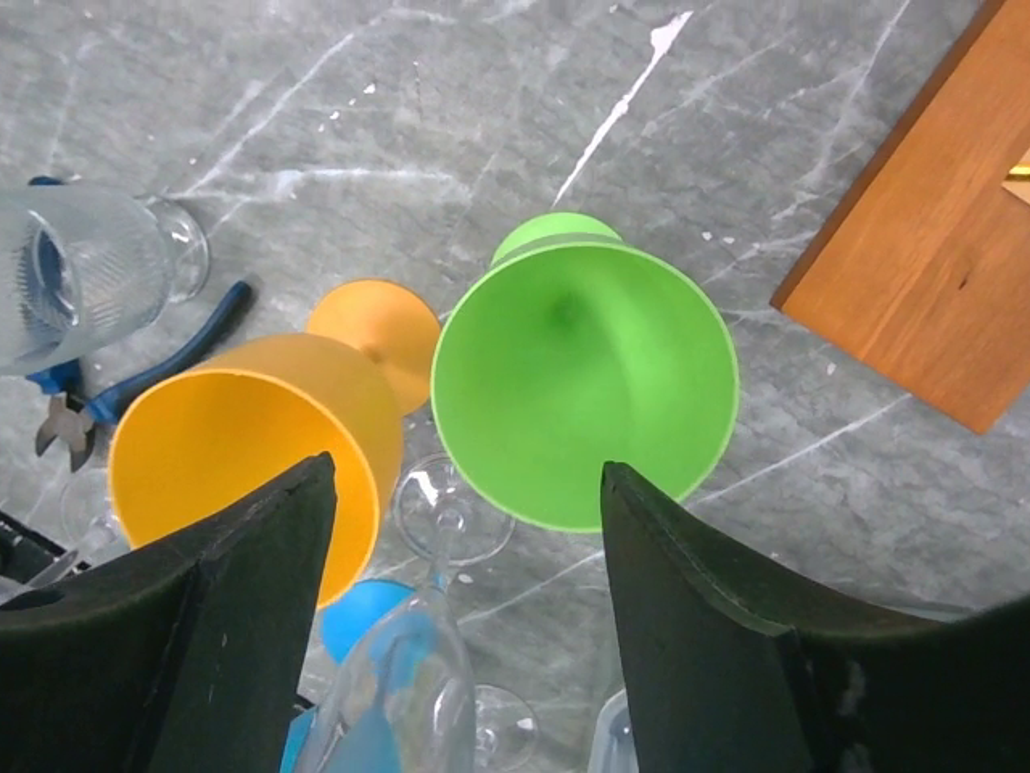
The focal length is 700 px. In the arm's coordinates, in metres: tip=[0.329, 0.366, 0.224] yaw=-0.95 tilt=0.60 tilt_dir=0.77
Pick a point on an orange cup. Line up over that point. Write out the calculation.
Orange cup: pixel (309, 393)
Spot straight below the gripper: (500, 369)
Gap right in the picture ≈ -0.050 m
Gap up in the picture ≈ 0.002 m
Picture right, in the arm's axes = (cos(yaw), sin(yaw)) = (cos(-0.95), sin(-0.95)) = (0.582, -0.813)
Picture up, in the arm's axes = (-sin(yaw), cos(yaw)) = (0.813, 0.582)
Move = gap right × picture right + gap up × picture up = -0.050 × (0.582, -0.813) + 0.002 × (0.813, 0.582) = (-0.027, 0.042) m
Goal = tip + move = (0.329, 0.366) + (-0.027, 0.042) = (0.302, 0.408) m
Length of the move = √((-0.027)² + 0.042²) = 0.050 m
Lined up before moving (within 0.02 m)? 0.050 ≥ 0.02, so no
